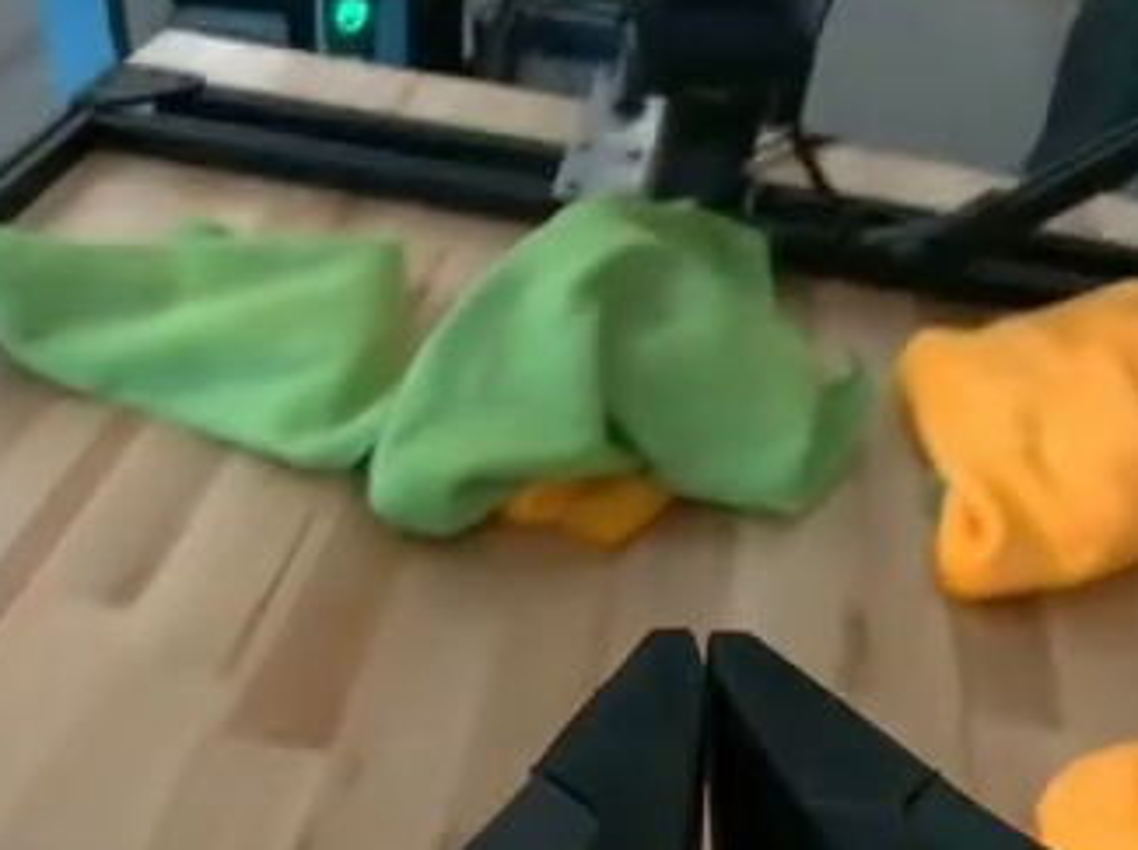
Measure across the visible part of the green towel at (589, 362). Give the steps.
Actual size ≈ 19.1 cm
Opposite edges: (407, 373), (809, 349)
Apparent size = sqrt((809 - 407)^2 + (373 - 349)^2) = 403 px
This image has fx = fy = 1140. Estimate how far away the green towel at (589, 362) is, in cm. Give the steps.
Depth = focal length * actual size / apparent size = 1140 * 19.1 / 403 = 54.0 cm
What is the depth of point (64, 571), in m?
0.436
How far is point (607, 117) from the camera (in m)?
0.728
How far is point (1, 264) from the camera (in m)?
0.502
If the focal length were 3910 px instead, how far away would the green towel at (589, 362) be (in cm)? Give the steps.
Depth = focal length * actual size / apparent size = 3910 * 19.1 / 403 = 185.3 cm
